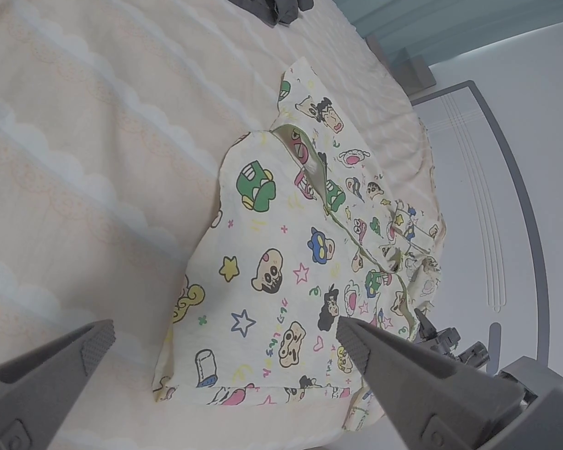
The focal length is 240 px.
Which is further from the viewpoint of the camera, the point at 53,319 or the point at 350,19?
the point at 350,19

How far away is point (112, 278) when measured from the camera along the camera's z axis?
12.0cm

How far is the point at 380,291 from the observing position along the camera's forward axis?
455 mm

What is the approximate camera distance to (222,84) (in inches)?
8.33

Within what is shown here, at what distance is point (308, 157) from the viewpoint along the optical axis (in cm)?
27.3

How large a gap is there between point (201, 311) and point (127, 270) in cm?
6.5

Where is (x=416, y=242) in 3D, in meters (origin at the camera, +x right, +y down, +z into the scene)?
(0.330, 0.045, 0.561)

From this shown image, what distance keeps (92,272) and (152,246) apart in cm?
4.3

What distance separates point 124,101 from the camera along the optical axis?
0.133m

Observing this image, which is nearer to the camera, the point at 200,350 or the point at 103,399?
the point at 103,399

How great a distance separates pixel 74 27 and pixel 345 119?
1.295 feet

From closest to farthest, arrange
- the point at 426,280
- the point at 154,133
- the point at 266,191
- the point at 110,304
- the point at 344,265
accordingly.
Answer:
the point at 110,304, the point at 154,133, the point at 266,191, the point at 344,265, the point at 426,280

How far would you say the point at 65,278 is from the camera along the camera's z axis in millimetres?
97

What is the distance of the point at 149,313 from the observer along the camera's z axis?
5.35 inches

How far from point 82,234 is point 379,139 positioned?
25.28 inches

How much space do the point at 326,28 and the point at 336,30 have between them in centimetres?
11.2

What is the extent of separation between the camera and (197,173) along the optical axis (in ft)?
0.586

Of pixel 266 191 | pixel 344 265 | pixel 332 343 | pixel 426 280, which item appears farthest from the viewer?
pixel 426 280

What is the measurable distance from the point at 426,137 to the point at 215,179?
0.954 meters

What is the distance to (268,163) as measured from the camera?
24.3 cm

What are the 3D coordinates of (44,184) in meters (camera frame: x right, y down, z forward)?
(-0.133, -0.022, 0.091)

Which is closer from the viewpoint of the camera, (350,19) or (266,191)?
(266,191)

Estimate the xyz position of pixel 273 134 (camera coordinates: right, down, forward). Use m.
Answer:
(-0.006, -0.102, 0.260)
